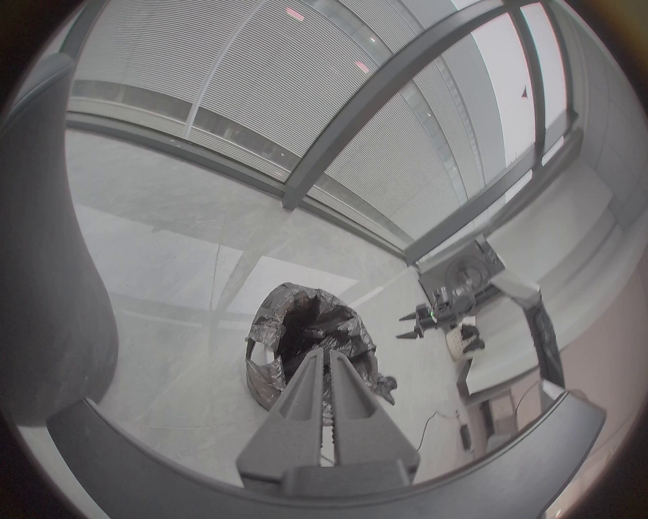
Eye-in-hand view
### From this vantage point, how far off is the spot at pixel <328, 318>?
approximately 0.35 metres

### From this vantage point, how far off is the spot at pixel <401, 273>?
approximately 1.54 metres

### From this vantage point, how far off is the spot at pixel <277, 307>?
approximately 0.25 metres

